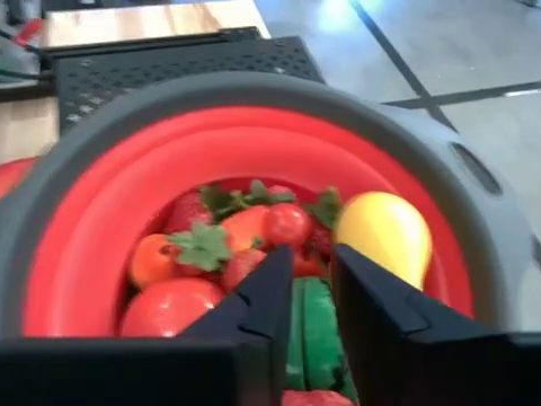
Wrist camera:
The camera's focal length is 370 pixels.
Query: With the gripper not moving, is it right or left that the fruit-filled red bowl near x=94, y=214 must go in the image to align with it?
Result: right
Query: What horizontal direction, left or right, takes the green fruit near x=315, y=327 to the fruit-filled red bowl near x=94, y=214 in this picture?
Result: left
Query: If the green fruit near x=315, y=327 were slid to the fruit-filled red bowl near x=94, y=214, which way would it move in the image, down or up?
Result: up
